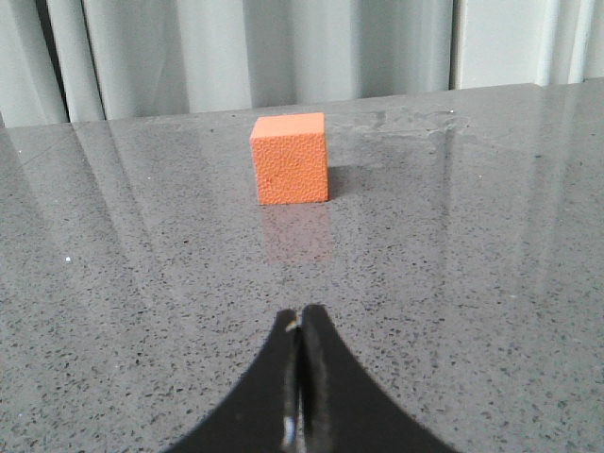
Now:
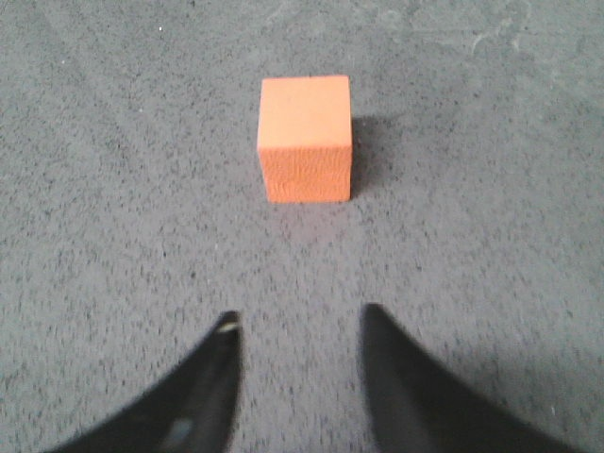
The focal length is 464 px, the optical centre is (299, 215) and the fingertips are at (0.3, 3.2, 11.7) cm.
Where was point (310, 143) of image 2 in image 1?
[291, 133]
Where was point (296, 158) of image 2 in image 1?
[281, 146]
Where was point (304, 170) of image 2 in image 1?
[287, 161]
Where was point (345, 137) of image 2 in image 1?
[319, 129]
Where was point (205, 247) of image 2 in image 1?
[199, 228]
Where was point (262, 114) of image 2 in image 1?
[256, 126]
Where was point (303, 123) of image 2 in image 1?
[287, 127]
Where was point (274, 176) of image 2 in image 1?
[263, 171]
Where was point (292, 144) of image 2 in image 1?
[277, 134]
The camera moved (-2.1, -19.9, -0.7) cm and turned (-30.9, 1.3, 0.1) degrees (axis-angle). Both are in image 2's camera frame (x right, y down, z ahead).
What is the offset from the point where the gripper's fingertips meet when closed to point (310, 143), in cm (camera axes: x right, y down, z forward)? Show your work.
Same point in image 1: (291, 133)
Lens distortion: small
Without the rotation = (291, 133) rotated by (30.9, -1.3, -0.1) degrees = (276, -187)
Shift in y = -187 − 143 = -330 px
Pixels from centre = -187 − 215 = -402 px
Depth = (focal length × move down − pixels from centre × move ahead) ÷ shift = (464 × (-19.9) − (-402) × (-0.7)) ÷ (-330) = (-9233.6 − 281.4) ÷ (-330) = -9515 ÷ (-330) = 28.8 cm
Right of the camera = (x − centre x) × depth ÷ focal length = (310 − 299) × 28.8 ÷ 464 = 0.7 cm
Down from the camera = (y − centre y) × depth ÷ focal length = (143 − 215) × 28.8 ÷ 464 = -4.5 cm
From the fingertips = (right, down, depth) − fingertips = (0.7, -4.5, 28.8) − (0.3, 3.2, 11.7) = (0.4, -7.7, 17.1) cm
Would the fingertips close on that exact spot? no
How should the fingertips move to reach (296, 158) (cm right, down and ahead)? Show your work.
Same point in image 1: (281, 146)
Lens distortion: small
Without the rotation = (281, 146) rotated by (30.9, -1.3, -0.1) degrees = (263, -166)
Shift in y = -166 − 158 = -324 px
Pixels from centre = -166 − 215 = -381 px
Depth = (focal length × move down − pixels from centre × move ahead) ÷ shift = (464 × (-19.9) − (-381) × (-0.7)) ÷ (-324) = (-9233.6 − 266.7) ÷ (-324) = -9500.3 ÷ (-324) = 29.3 cm
Right of the camera = (x − centre x) × depth ÷ focal length = (296 − 299) × 29.3 ÷ 464 = -0.2 cm
Down from the camera = (y − centre y) × depth ÷ focal length = (158 − 215) × 29.3 ÷ 464 = -3.6 cm
From the fingertips = (right, down, depth) − fingertips = (-0.2, -3.6, 29.3) − (0.3, 3.2, 11.7) = (-0.5, -6.8, 17.6) cm
Would the fingertips close on that exact spot? no
